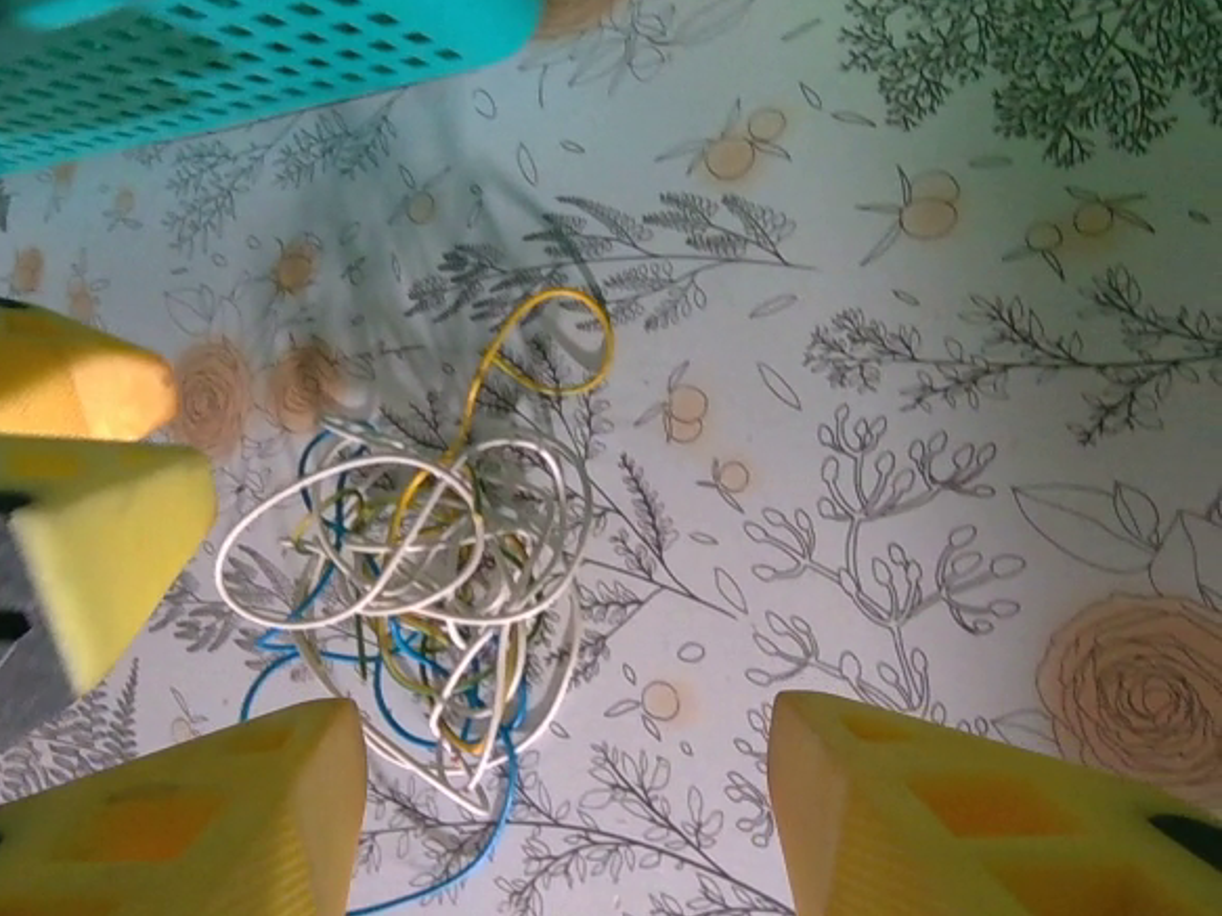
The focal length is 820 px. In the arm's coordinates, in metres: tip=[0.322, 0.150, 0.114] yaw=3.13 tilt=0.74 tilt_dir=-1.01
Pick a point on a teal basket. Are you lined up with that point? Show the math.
Teal basket: at (200, 32)
Spot straight below the gripper: (763, 648)
Offset right in the image ≈ -0.104 m
Offset up in the image ≈ 0.140 m
Image right, in the arm's axes = (cos(yaw), sin(yaw)) = (cos(3.13), sin(3.13)) = (-1.000, 0.012)
Image up, in the arm's axes = (-sin(yaw), cos(yaw)) = (-0.012, -1.000)
Move = offset right * image right + offset up * image up = -0.104 * (-1.000, 0.012) + 0.140 * (-0.012, -1.000) = (0.102, -0.141) m
Goal = tip + move = (0.322, 0.150) + (0.102, -0.141) = (0.424, 0.009) m
Length of the move = sqrt(0.102^2 + (-0.141)^2) = 0.174 m
Lined up (within 0.02 m)? 0.174 >= 0.02, so no
